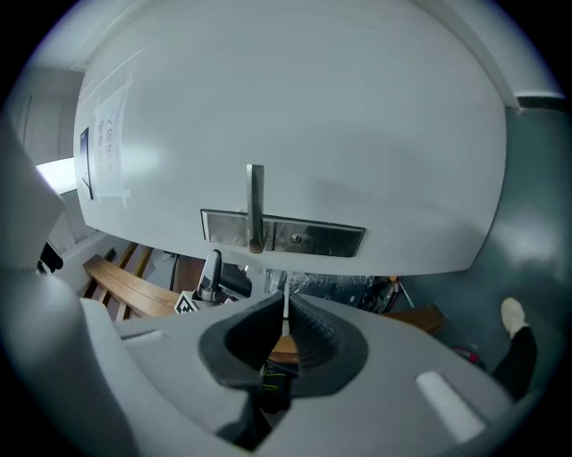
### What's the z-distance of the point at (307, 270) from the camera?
11.8 in

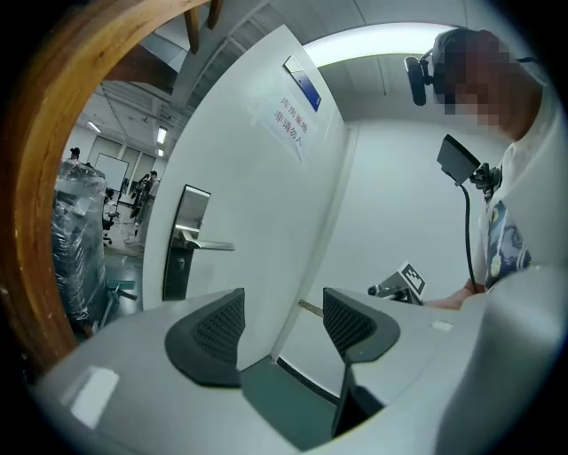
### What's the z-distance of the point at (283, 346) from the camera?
31.4 in

